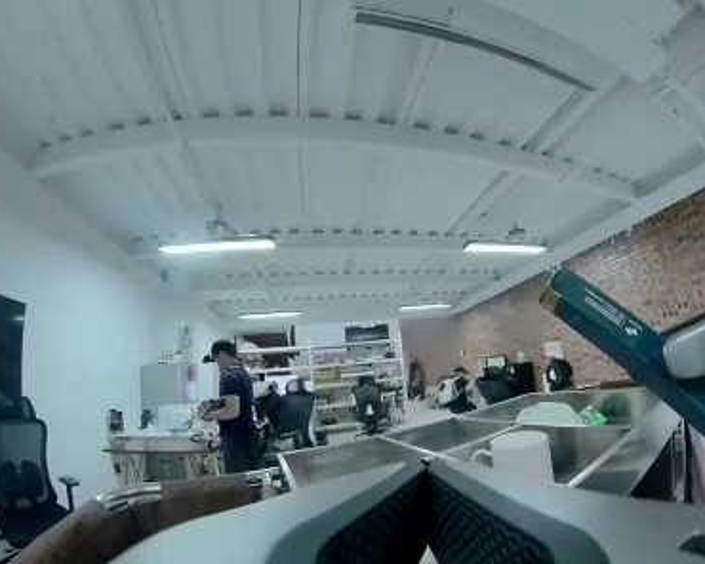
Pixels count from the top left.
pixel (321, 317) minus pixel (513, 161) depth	238 cm
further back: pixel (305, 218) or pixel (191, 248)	pixel (305, 218)
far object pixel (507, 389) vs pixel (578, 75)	pixel (507, 389)
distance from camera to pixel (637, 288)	240 cm
